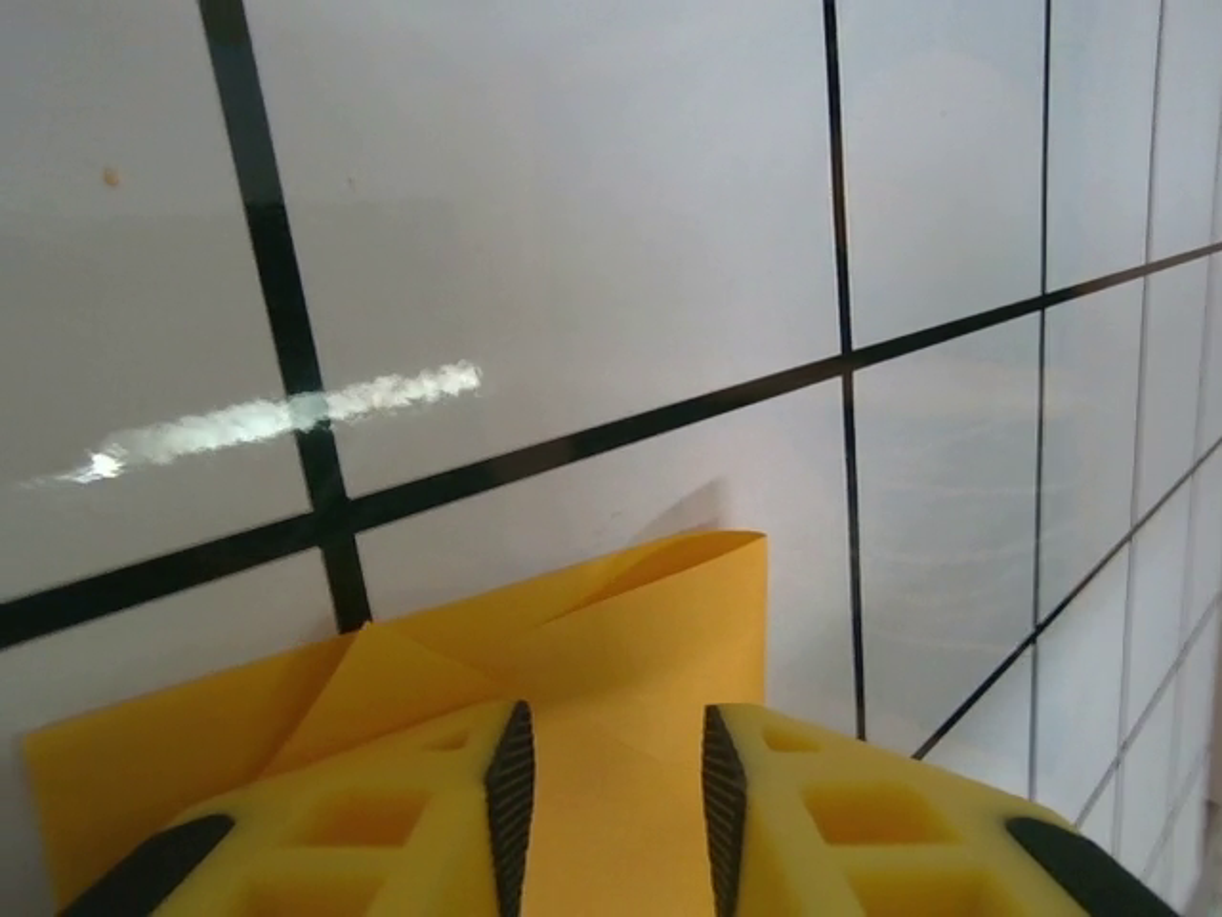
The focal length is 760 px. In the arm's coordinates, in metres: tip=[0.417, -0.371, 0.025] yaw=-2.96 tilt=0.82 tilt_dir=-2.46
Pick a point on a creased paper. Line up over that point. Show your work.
Creased paper: pixel (631, 631)
Going straight down, the gripper lands at: (561, 710)
Gap right in the picture: about 0.012 m
Gap up in the picture: about 0.008 m
Picture right, in the arm's axes = (cos(yaw), sin(yaw)) = (cos(-2.96), sin(-2.96)) = (-0.984, -0.181)
Picture up, in the arm's axes = (-sin(yaw), cos(yaw)) = (0.181, -0.984)
Move = gap right * picture right + gap up * picture up = 0.012 * (-0.984, -0.181) + 0.008 * (0.181, -0.984) = (-0.010, -0.010) m
New position = tip + move = (0.417, -0.371) + (-0.010, -0.010) = (0.407, -0.381) m
Length of the move = sqrt((-0.010)^2 + (-0.010)^2) = 0.014 m
Already lined up (within 0.02 m)? 0.014 < 0.02, so yes
